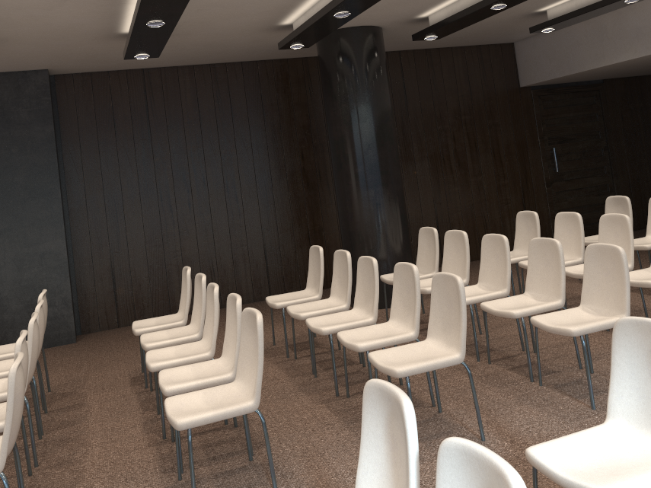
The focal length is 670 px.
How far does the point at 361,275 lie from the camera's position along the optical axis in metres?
5.44

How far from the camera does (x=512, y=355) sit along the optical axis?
5449 millimetres

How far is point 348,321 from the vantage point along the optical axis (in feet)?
17.1

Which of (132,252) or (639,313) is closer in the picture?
(639,313)

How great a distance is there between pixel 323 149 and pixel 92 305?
3549 mm

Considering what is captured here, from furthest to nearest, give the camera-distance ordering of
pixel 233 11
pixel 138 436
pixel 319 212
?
1. pixel 319 212
2. pixel 233 11
3. pixel 138 436

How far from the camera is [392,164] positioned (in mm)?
7523

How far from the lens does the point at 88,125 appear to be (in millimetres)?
7983

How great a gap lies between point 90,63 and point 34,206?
1.75 m

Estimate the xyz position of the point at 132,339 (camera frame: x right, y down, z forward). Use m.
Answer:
(-2.13, 1.04, 7.58)

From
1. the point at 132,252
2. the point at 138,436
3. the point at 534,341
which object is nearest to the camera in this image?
the point at 138,436

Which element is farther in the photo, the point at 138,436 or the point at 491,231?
the point at 491,231

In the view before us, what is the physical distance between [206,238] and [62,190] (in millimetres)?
1865

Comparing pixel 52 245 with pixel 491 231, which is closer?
pixel 52 245

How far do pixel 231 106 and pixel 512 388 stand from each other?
209 inches

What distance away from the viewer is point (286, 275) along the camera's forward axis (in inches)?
354

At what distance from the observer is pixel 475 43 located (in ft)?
31.3

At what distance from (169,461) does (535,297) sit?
284 centimetres

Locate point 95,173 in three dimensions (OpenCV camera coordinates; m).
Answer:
(-2.82, -0.84, 8.06)

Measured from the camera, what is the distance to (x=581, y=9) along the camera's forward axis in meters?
7.04

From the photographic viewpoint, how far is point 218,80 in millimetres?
8487

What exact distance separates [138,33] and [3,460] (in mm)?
3393

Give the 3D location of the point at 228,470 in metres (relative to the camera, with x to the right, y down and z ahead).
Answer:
(-0.55, 1.26, 4.02)
